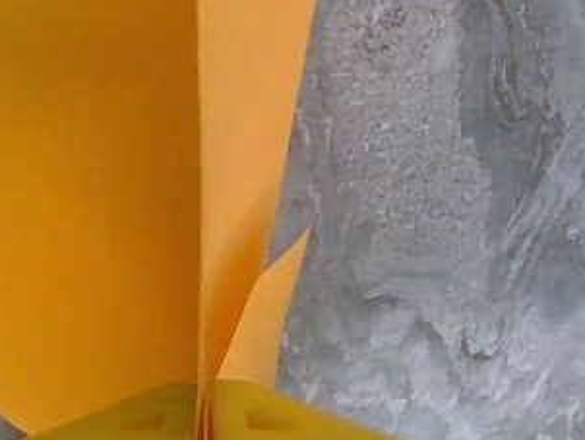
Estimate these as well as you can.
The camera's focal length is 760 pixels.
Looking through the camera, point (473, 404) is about 13.4 inches away.
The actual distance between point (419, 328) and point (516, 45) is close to 3.9 inches.
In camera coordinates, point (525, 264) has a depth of 12.5 inches.
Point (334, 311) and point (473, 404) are 5.6 inches apart.
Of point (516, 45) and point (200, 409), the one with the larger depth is point (516, 45).
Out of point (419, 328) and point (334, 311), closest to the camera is point (334, 311).
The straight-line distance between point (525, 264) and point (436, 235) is 3.2 inches.
